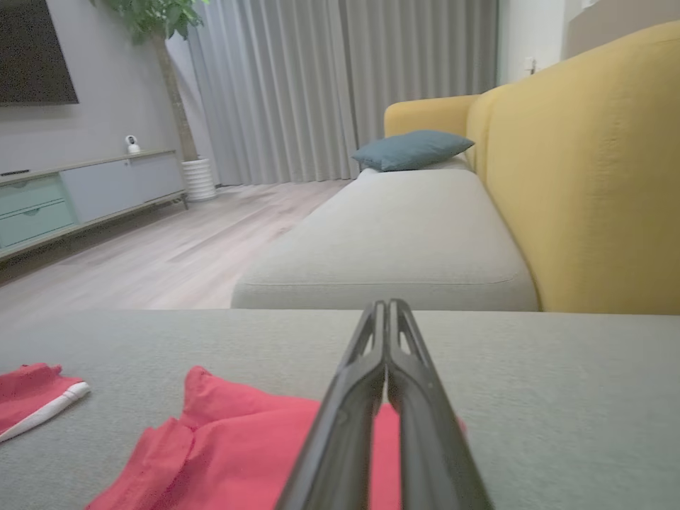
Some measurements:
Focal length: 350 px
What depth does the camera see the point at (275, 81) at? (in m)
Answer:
Close to 3.720 m.
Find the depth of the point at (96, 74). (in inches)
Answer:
I'd estimate 110.8 in.
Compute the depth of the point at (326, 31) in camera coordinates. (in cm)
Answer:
Roughly 343.6 cm from the viewpoint.
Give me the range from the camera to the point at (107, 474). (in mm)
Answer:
Approximately 244 mm.
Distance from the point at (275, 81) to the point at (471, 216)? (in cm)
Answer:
347.1 cm or so.
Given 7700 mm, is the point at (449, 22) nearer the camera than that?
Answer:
Yes
